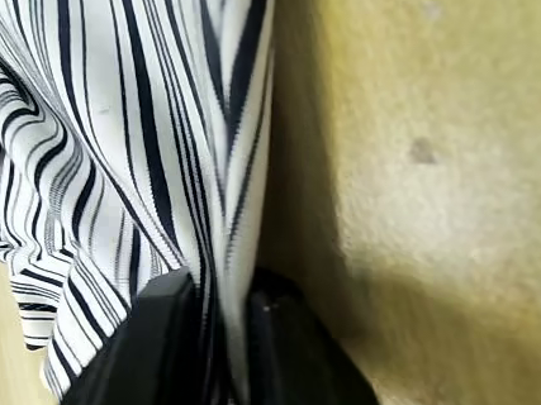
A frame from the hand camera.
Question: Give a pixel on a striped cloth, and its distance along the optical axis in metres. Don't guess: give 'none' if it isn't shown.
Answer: (117,122), 0.10 m

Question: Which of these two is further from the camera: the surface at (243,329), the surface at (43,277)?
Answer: the surface at (43,277)

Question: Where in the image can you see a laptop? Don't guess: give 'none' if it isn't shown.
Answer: none

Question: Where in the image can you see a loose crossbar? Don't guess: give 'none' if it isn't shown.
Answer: none

